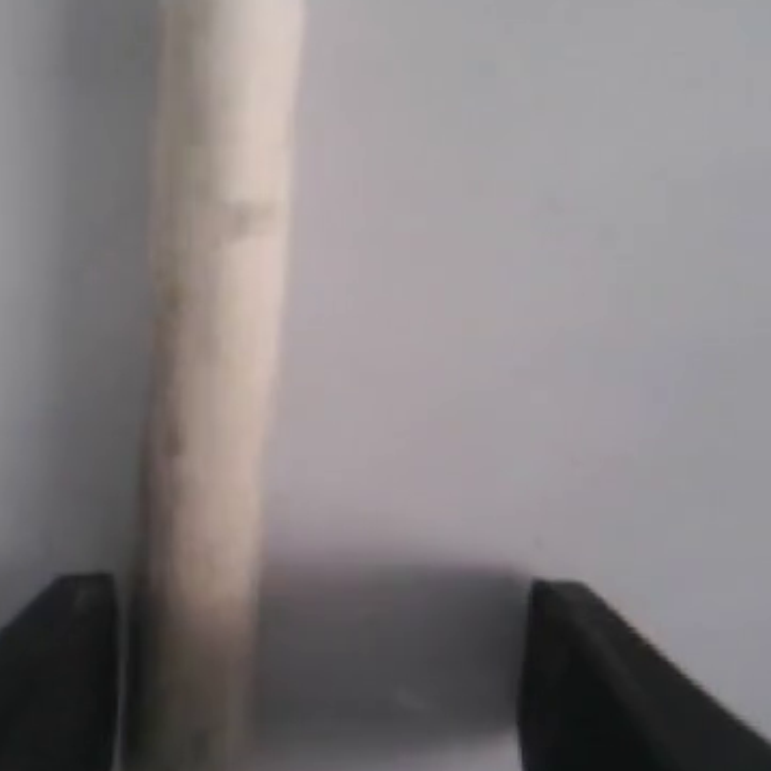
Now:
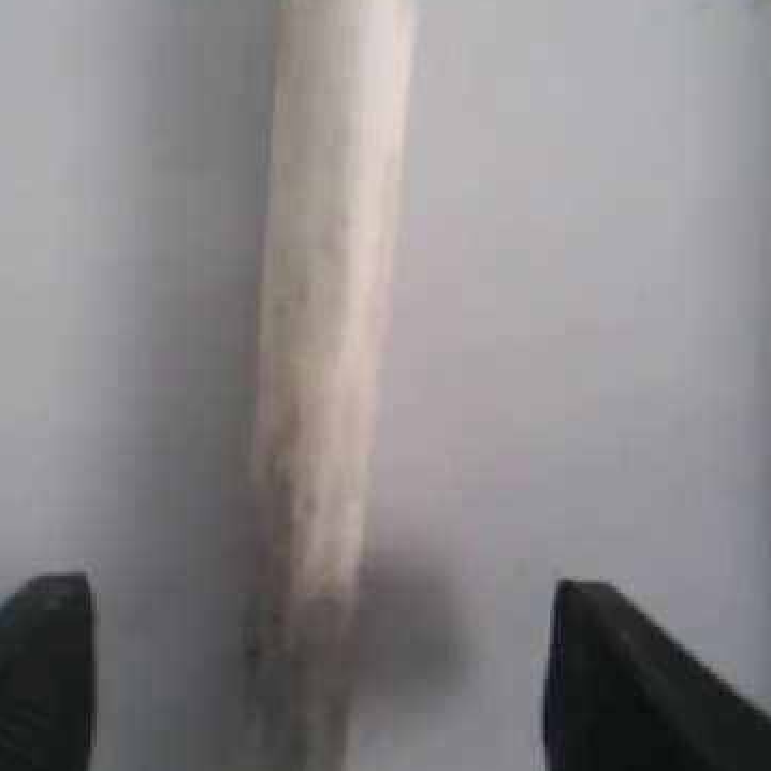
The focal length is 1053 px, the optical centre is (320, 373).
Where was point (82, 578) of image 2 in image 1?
on the gripper
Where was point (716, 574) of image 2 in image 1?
out of view
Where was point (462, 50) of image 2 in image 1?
out of view
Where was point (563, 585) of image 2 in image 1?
on the gripper
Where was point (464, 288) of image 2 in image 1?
out of view
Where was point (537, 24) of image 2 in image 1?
out of view
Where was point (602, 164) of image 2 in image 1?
out of view
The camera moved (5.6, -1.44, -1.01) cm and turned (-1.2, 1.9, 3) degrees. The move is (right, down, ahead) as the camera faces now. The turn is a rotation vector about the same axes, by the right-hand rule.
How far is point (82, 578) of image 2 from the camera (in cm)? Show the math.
Match in image 1: it moves with the camera, so can't triangulate
Estimated depth ≈ 11.3 cm
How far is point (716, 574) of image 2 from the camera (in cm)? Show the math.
Match in image 1: out of view, so can't triangulate
Estimated depth ≈ 13.5 cm
